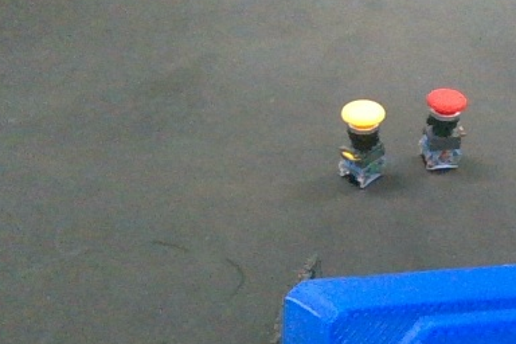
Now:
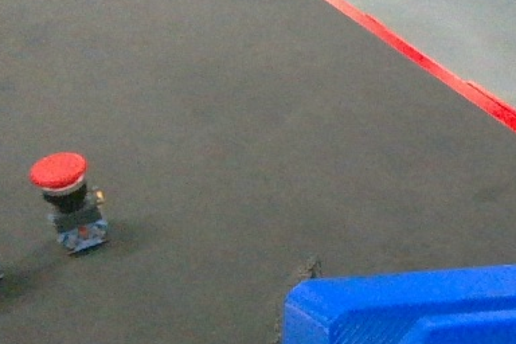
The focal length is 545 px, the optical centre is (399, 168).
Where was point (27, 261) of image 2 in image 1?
[399, 167]
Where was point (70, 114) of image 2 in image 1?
[410, 66]
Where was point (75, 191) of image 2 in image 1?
[453, 121]
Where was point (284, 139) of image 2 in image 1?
out of view
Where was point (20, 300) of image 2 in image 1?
[399, 194]
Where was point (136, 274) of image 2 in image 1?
[481, 198]
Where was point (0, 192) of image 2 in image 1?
hidden
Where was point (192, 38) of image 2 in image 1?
[498, 22]
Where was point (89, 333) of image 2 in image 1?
[452, 232]
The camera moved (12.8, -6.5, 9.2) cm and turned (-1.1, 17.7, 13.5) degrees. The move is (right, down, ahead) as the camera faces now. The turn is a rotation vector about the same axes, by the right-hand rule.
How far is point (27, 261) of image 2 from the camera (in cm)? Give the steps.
Match in image 1: (399, 167)
Lens distortion: small
Without the rotation = (399, 167) rotated by (1.1, -17.7, -13.5) degrees = (225, 177)
Shift in x = 225 - 27 = 198 px
Pixels from centre = 225 - 399 = -174 px
Depth = (focal length * move right - pixels from centre * move ahead) / shift = (545 * 12.8 - (-174) * 9.2) / 198 = (6976 - (-1600.8)) / 198 = 8576.8 / 198 = 43.3 cm
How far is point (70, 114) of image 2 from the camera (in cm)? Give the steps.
Match in image 1: (410, 66)
Lens distortion: small
Without the rotation = (410, 66) rotated by (1.1, -17.7, -13.5) degrees = (211, 71)
Shift in x = 211 - 70 = 141 px
Pixels from centre = 211 - 399 = -188 px
Depth = (focal length * move right - pixels from centre * move ahead) / shift = (545 * 12.8 - (-188) * 9.2) / 141 = (6976 - (-1729.6)) / 141 = 8705.6 / 141 = 61.7 cm
